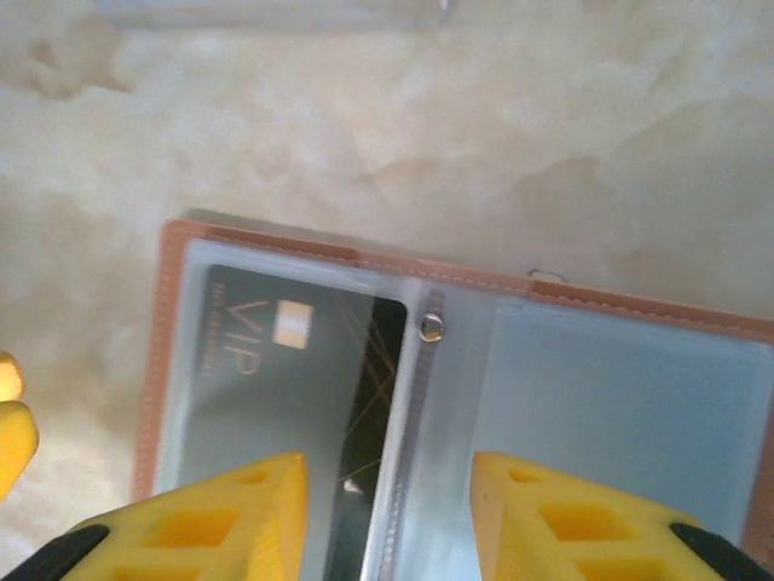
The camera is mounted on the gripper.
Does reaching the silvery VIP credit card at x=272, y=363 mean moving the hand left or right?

left

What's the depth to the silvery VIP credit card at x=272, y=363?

12.1 cm

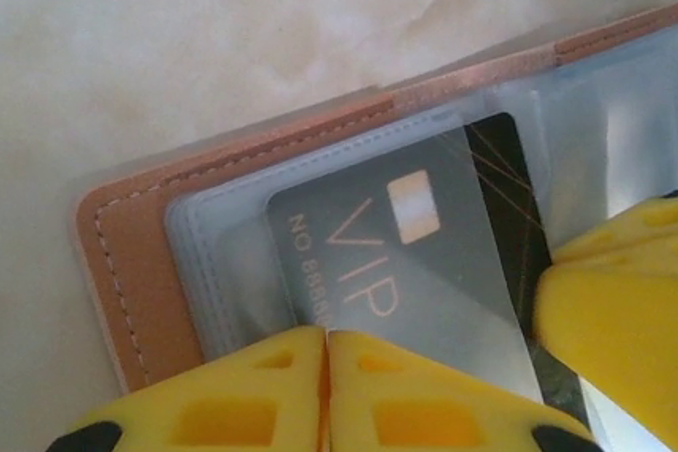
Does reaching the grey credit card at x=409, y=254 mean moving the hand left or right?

right

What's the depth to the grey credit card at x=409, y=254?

10.7 cm

